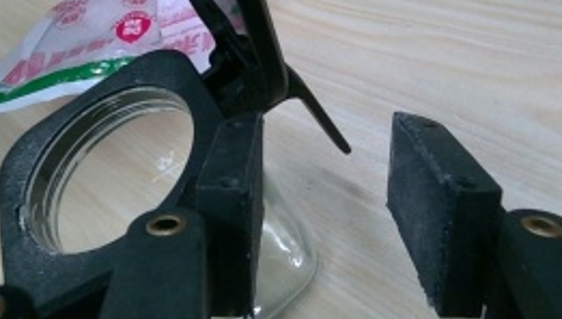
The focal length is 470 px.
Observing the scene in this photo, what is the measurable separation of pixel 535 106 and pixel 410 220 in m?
0.131

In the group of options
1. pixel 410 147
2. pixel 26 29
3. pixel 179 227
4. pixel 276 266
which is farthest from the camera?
pixel 26 29

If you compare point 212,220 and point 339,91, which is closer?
point 212,220

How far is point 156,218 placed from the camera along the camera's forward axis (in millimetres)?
72

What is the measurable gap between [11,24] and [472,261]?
0.431m

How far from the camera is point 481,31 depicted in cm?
22.1

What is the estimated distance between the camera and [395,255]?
179 mm

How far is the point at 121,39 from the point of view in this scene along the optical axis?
240 mm

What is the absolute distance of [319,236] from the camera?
194 mm

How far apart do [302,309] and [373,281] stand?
0.094 feet

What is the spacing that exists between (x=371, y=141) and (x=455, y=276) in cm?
13.5

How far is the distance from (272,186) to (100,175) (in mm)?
103

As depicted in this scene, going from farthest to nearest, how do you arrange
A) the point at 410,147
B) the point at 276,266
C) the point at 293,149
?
the point at 293,149 > the point at 276,266 > the point at 410,147

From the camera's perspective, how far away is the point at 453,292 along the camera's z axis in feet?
0.259

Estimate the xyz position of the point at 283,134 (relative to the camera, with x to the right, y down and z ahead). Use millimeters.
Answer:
(1, -12, 228)

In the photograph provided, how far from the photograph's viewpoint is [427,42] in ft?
0.750

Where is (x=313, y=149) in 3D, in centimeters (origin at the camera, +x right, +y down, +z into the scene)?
(1.5, -0.5, 21.8)

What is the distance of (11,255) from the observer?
0.130 m

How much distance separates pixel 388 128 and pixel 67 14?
20.2 centimetres

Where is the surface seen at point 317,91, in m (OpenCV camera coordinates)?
(0.019, -0.035, 0.236)

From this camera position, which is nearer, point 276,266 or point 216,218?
point 216,218

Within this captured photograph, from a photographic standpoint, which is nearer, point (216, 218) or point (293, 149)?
point (216, 218)

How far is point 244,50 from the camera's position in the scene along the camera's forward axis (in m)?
0.124
